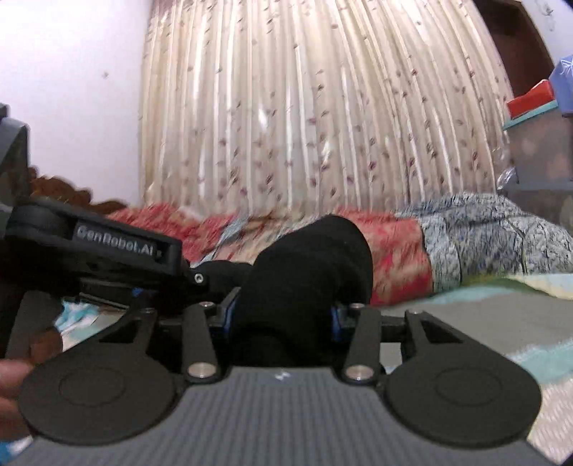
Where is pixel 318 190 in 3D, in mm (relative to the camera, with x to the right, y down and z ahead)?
(175, -188, 1291)

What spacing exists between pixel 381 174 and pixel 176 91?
1301mm

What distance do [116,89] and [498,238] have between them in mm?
1997

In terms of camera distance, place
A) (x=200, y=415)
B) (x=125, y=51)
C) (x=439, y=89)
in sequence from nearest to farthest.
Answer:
(x=200, y=415), (x=439, y=89), (x=125, y=51)

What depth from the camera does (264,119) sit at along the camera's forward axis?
1.31 m

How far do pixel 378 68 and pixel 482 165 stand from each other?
72.0 cm

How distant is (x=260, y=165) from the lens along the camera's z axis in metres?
1.35

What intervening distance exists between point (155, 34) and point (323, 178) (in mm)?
1603

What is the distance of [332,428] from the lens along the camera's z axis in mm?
39

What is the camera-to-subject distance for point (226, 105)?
1.36 m

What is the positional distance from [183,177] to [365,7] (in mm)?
1461

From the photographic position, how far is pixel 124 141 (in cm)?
136.6

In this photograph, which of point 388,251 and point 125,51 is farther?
point 125,51

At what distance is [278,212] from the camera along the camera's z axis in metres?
1.34

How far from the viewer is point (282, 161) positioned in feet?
4.31

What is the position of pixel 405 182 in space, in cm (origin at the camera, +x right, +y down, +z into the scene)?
(59.5, -22.7, 118.5)

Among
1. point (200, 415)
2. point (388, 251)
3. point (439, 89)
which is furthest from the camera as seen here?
point (439, 89)

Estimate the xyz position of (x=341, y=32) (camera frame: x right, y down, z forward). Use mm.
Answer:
(317, -1053, 1123)

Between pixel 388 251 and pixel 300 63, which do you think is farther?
pixel 300 63

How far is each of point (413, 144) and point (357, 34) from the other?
664 mm

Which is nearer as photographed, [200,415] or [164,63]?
[200,415]

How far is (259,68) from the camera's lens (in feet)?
4.19

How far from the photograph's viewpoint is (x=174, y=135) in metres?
1.46
